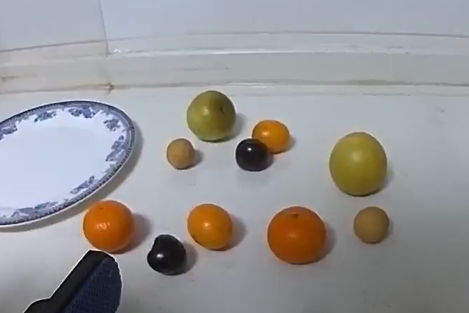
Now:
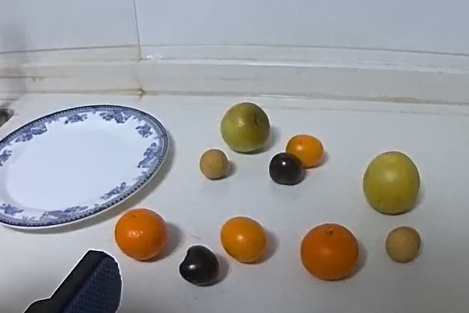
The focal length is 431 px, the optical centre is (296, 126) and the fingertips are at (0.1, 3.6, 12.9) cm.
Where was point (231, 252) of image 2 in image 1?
[198, 239]
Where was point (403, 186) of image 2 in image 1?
[369, 167]
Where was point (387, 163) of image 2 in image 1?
[352, 144]
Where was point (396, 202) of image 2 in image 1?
[364, 183]
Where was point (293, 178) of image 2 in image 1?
[259, 163]
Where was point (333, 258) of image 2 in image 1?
[300, 241]
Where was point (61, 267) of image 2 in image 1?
[39, 264]
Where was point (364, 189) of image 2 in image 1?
[331, 171]
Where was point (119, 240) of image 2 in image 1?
[87, 233]
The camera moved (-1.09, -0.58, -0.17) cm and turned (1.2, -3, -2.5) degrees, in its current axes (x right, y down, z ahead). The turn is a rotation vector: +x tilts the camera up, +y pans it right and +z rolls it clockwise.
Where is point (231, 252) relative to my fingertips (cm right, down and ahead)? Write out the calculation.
Match in image 1: (198, 239)
Lens distortion: too large to triangulate
Depth ~ 29.5 cm
Right of the camera ~ -4.6 cm
Down from the camera ~ 9.0 cm
From the fingertips = (right, down, depth) - fingertips = (-4.6, 9.0, 29.5) - (0.1, 3.6, 12.9) = (-4.7, 5.4, 16.6) cm
Would closing now pinch that exact spot? no
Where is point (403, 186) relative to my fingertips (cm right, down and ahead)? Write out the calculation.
Match in image 1: (369, 167)
Lens distortion: too large to triangulate
Depth ~ 33.2 cm
Right of the camera ~ 8.4 cm
Down from the camera ~ 4.8 cm
From the fingertips = (right, down, depth) - fingertips = (8.4, 4.8, 33.2) - (0.1, 3.6, 12.9) = (8.3, 1.2, 20.3) cm
Would closing now pinch that exact spot? no
